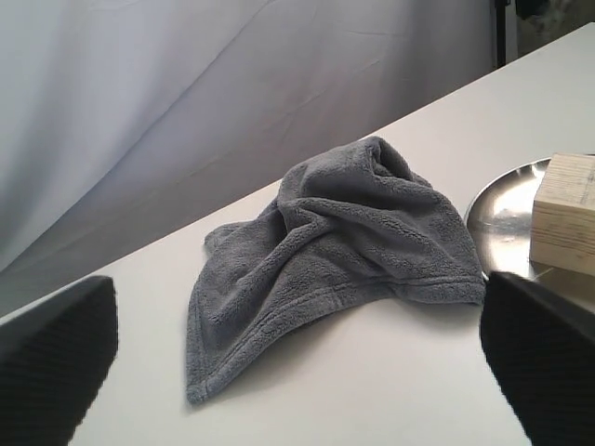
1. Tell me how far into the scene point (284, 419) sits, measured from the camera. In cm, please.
40 cm.
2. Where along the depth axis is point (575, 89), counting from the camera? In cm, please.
68 cm.
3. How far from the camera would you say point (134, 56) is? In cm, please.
94 cm.
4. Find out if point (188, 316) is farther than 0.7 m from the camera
No.
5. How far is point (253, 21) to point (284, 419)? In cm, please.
88 cm.
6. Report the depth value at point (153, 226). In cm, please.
113 cm.
